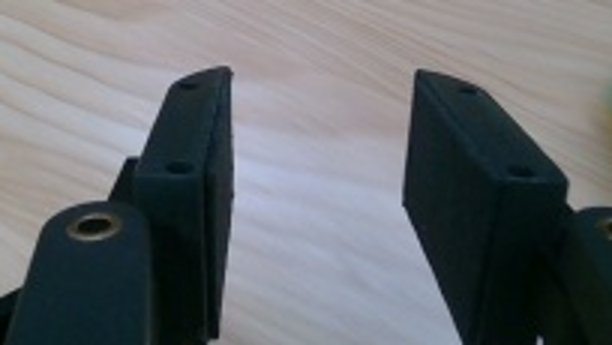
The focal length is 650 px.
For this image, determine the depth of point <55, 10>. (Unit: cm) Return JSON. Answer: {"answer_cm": 20.8}
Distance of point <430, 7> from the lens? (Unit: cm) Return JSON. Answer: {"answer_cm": 21.2}
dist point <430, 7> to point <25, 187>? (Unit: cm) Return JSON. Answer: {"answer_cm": 13.6}
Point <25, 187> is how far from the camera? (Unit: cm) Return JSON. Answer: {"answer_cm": 17.5}
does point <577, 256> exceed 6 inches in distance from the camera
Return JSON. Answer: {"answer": false}
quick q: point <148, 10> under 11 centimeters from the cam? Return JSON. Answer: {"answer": false}
